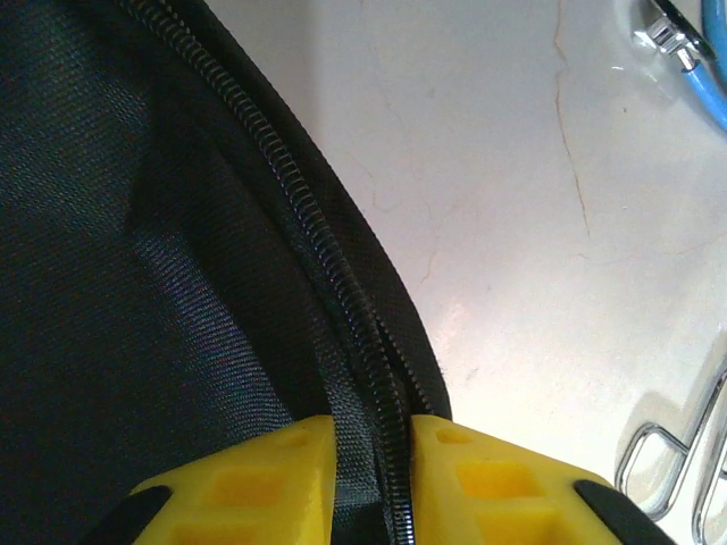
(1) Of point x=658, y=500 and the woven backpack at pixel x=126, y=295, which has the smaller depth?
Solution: woven backpack at pixel x=126, y=295
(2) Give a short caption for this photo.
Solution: Yellow gripper at a black zippered bag
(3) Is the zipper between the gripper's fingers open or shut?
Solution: The zipper looks shut along the part between the fingers.
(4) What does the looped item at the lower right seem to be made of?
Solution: Shiny metal wire
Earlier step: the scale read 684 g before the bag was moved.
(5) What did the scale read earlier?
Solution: 684 g
